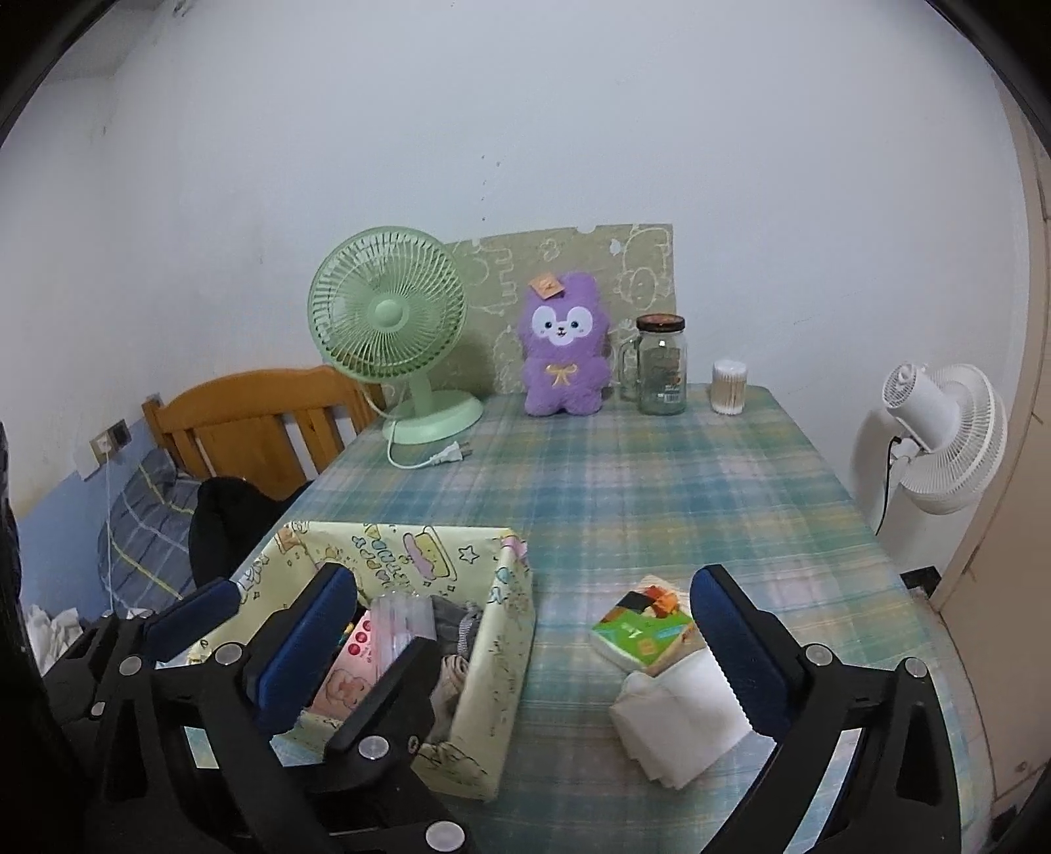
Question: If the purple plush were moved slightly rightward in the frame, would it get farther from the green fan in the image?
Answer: yes

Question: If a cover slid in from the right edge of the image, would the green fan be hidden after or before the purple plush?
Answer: after

